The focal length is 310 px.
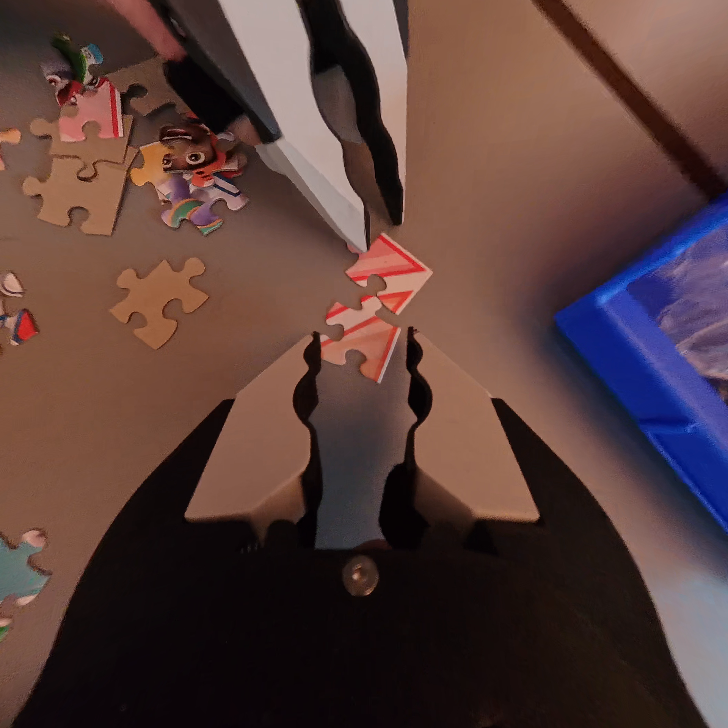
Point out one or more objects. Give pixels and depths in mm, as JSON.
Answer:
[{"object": "blue bin", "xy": [650, 354], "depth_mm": 119}]

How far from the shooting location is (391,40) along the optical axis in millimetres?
123

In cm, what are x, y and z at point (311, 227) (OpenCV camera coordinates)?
(-3.0, -7.8, 17.6)

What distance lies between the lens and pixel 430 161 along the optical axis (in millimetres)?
186

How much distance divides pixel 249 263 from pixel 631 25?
309 millimetres

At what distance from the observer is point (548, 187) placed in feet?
0.62

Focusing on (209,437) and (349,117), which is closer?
(209,437)

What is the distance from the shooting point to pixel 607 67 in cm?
20.5

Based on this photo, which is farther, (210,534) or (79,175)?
(79,175)

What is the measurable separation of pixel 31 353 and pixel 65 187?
0.09 metres

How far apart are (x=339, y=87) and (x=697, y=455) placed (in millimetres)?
224

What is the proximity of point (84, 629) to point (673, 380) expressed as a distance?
0.18 meters

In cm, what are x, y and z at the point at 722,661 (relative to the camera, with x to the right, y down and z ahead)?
(17.6, 14.6, 15.0)

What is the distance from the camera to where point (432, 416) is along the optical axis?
8.6 centimetres

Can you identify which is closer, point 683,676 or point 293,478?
point 293,478

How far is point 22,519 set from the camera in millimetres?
144

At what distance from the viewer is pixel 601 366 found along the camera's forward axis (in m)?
0.14

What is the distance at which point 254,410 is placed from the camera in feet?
0.29
